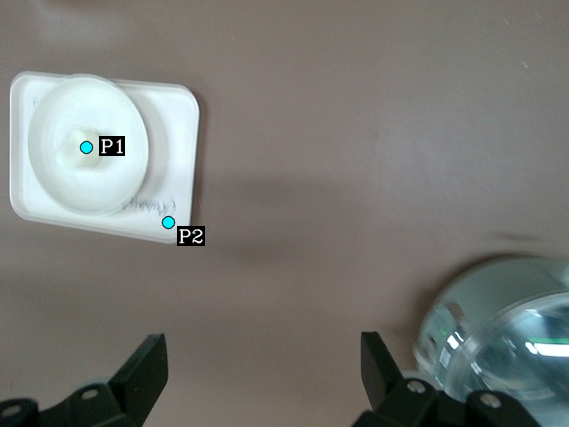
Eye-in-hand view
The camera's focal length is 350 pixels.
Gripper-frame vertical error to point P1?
Go 0.117 m up.

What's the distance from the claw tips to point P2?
I estimate 0.383 m.

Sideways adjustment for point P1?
Maybe 0.264 m to the left.

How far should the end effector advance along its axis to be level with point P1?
It's 0.330 m.

